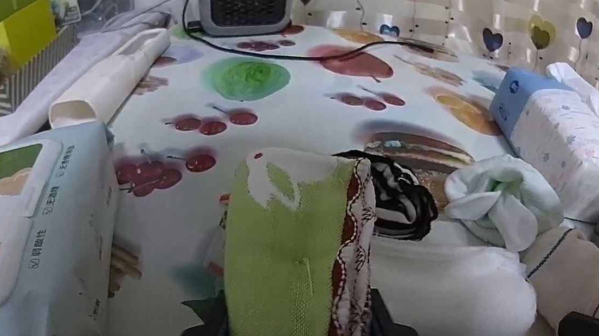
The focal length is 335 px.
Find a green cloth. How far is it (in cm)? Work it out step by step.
Position in the image: (287, 288)
Edge pixels: (225, 299), (369, 308)
Span in the image = sqrt((369 - 225)^2 + (308 - 299)^2) = 144 px
Real span: about 4.4 cm
Depth = focal length * real span / span in the image = 335 * 4.4 / 144 = 10.2 cm
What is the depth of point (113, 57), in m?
0.256
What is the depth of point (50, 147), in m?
0.122
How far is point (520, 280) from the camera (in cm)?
13.4
